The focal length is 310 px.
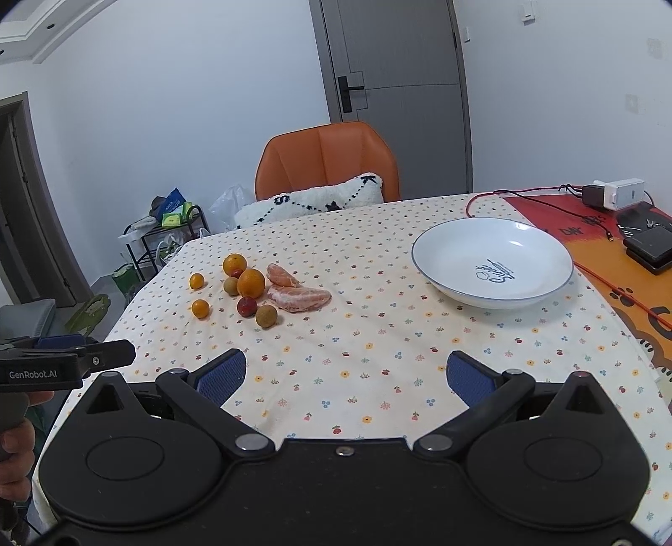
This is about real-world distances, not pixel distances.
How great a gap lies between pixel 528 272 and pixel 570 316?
0.090 metres

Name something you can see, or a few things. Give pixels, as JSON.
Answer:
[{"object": "empty white bowl", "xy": [444, 281]}]

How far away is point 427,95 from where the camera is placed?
66.12 inches

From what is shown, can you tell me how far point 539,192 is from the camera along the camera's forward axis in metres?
0.625

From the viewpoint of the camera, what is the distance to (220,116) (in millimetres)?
1727

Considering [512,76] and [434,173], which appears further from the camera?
[434,173]

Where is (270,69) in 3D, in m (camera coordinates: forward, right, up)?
(1.589, -0.462, 1.290)

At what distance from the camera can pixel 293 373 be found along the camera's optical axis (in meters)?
0.295

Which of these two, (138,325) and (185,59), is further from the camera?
(185,59)

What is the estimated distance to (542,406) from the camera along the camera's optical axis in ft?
0.241

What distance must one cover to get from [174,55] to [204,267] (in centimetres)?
193.6

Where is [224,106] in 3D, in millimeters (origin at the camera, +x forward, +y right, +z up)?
(1696, -781, 1100)

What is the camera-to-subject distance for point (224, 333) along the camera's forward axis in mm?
363

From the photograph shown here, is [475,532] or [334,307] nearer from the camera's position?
[475,532]

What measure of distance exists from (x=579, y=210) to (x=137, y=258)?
2629 millimetres

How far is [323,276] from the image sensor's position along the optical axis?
443 mm

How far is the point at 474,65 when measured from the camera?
1418mm

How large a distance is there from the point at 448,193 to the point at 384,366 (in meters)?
1.978
